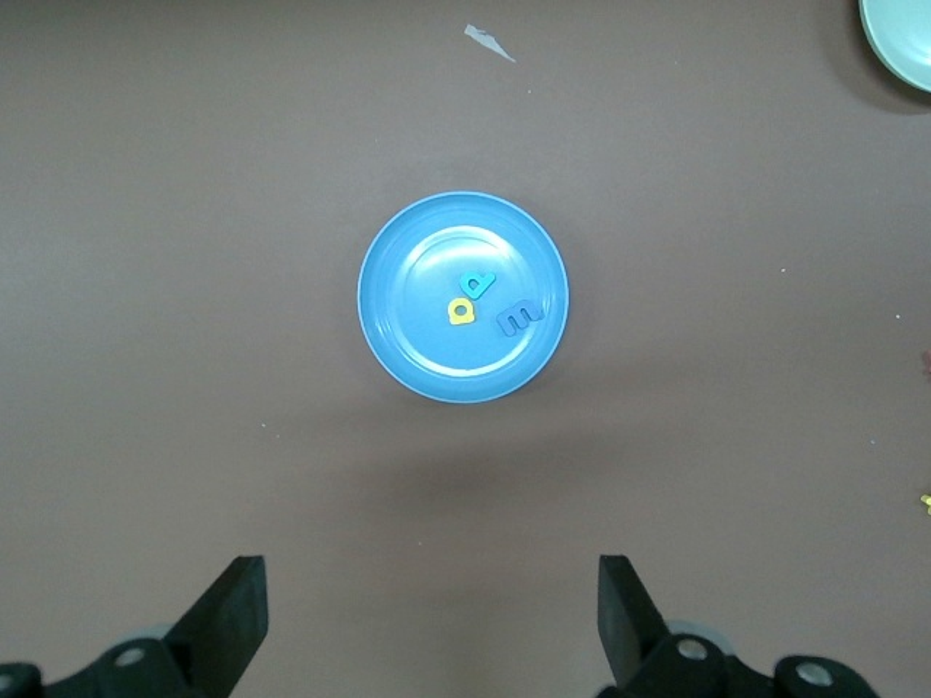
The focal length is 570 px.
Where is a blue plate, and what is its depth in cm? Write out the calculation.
Position in the image: (463, 284)
Edge pixels: (358, 297), (568, 297)
Apparent size = 568 - 358 = 210 px
True size ~ 19.7 cm
Depth = focal length * true size / apparent size = 570 * 19.7 / 210 = 53.5 cm
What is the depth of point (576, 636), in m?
0.599
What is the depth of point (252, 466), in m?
0.578
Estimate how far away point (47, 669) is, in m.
0.614
